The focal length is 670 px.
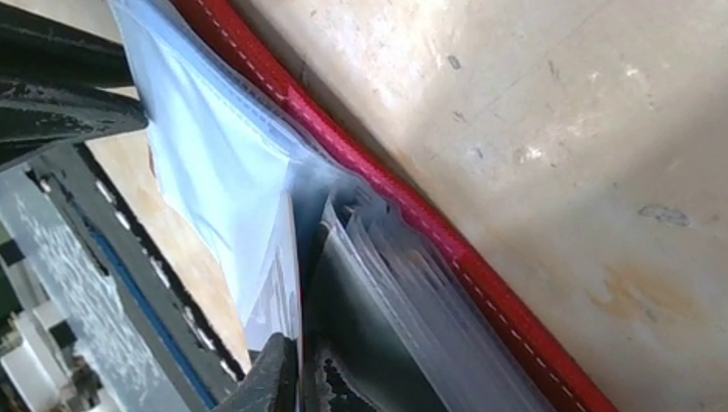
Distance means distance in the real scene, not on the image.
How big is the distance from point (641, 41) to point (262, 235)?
0.093 meters

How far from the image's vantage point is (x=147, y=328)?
363 mm

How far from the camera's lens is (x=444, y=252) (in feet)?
0.382

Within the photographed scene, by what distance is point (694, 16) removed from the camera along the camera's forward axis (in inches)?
2.74

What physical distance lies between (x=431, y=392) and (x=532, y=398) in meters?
0.016

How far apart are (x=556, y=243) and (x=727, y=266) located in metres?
0.024

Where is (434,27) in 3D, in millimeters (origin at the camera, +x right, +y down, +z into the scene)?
(10, -25, 97)

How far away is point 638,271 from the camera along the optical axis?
9.0 cm

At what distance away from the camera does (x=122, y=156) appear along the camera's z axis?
0.262 metres

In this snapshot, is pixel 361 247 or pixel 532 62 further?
pixel 361 247

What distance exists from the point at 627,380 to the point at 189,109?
102 millimetres

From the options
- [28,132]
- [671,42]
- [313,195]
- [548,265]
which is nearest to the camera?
[671,42]

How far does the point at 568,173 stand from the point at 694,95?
2.1 cm

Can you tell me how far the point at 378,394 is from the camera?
125 millimetres

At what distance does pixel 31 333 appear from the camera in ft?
3.243

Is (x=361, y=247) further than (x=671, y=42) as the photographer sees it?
Yes

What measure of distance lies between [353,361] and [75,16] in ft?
0.528

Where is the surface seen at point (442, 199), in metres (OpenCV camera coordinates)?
(0.013, -0.001, 0.115)

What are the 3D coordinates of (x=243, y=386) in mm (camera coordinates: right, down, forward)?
(-19, 29, 105)

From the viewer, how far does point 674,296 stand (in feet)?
0.287

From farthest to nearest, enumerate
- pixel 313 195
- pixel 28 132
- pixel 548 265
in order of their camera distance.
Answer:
pixel 28 132, pixel 313 195, pixel 548 265

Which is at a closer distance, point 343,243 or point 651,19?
point 651,19

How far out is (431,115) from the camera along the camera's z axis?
10.7cm
